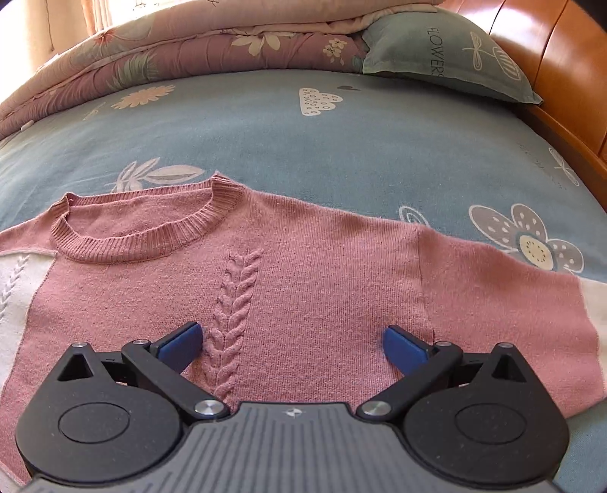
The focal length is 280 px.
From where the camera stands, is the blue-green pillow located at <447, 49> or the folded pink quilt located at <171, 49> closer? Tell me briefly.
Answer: The blue-green pillow is nearer.
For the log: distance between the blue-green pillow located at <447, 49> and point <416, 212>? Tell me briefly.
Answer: approx 18 inches
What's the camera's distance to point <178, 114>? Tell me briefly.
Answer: 15 inches from the camera.
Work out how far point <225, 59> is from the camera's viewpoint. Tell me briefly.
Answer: It's roughly 21 inches from the lens.
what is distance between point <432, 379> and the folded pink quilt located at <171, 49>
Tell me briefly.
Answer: Best guess: 32 inches.
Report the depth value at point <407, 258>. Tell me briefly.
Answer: Close to 7 inches.
